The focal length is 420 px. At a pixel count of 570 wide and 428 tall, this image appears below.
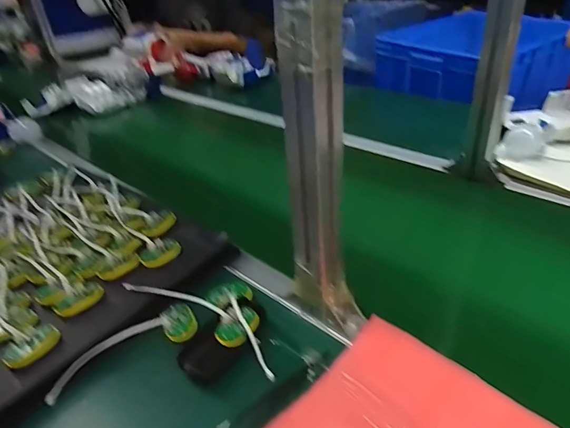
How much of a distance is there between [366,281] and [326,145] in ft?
1.925

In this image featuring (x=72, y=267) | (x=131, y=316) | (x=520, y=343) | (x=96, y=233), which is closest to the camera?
(x=131, y=316)

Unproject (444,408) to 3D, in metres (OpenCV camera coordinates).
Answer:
(0.151, 0.184, 0.397)

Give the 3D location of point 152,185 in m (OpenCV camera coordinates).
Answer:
(-0.410, -0.089, 1.298)

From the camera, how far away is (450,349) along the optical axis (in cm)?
92.1

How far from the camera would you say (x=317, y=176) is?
0.394 meters

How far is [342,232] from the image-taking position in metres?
0.861

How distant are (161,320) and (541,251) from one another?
29.37 inches

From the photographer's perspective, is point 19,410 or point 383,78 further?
point 383,78

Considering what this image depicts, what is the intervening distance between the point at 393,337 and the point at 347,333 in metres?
0.057

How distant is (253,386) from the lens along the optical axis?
17.05 inches

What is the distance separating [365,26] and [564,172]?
97.6cm

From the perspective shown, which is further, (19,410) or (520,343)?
(520,343)

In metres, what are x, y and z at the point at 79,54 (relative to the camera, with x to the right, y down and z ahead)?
(-1.023, -0.797, 2.091)

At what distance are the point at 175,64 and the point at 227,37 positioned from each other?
625 millimetres

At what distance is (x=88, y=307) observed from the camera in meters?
0.518

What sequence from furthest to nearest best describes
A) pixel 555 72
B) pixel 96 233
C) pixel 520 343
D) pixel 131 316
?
pixel 555 72
pixel 520 343
pixel 96 233
pixel 131 316

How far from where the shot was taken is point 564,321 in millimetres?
838

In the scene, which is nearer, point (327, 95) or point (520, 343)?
point (327, 95)

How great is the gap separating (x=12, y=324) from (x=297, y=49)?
17.64 inches

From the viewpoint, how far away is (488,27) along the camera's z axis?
629 millimetres

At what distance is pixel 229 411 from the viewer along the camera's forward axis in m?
0.415

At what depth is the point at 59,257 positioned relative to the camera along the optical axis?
23.22 inches
